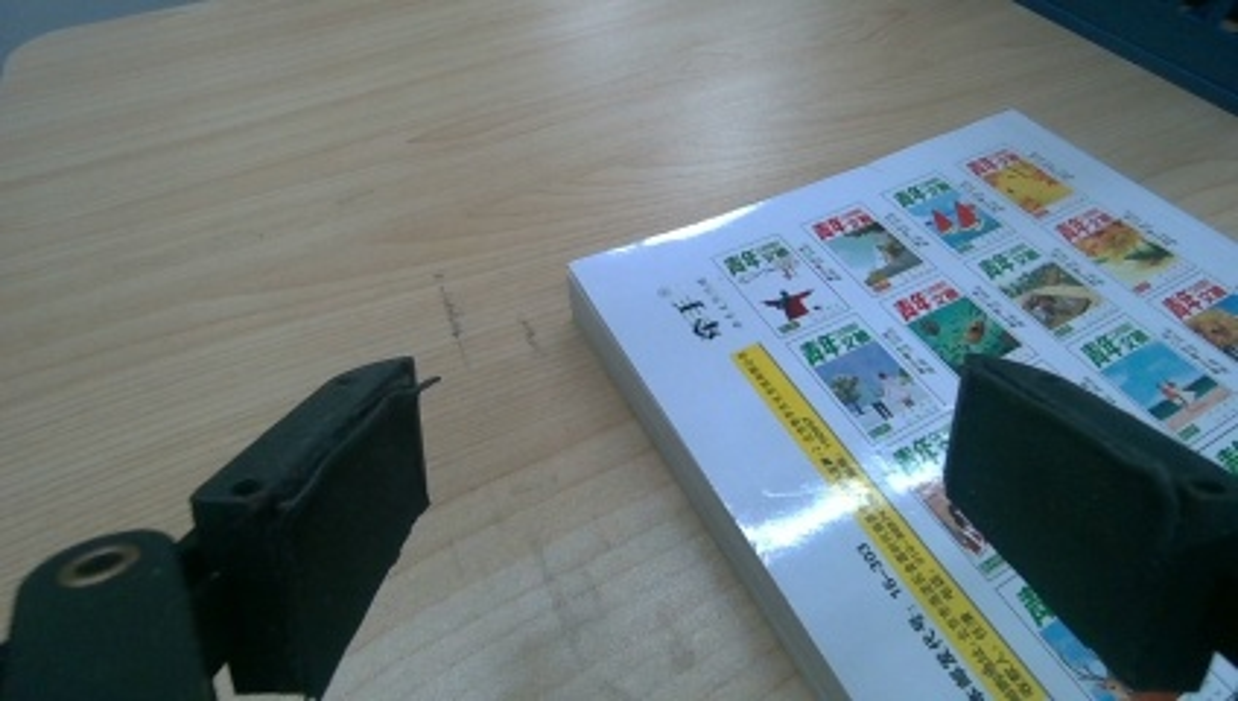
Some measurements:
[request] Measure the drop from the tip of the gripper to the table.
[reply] 5.9 centimetres
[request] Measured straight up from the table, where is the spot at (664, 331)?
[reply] 2.1 centimetres
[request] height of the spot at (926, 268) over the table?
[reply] 1.8 centimetres
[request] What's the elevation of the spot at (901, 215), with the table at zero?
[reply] 1.8 centimetres
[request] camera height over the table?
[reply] 15.4 centimetres
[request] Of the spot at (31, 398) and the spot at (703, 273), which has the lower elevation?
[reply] the spot at (31, 398)
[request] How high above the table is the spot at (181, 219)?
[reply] 0.0 centimetres
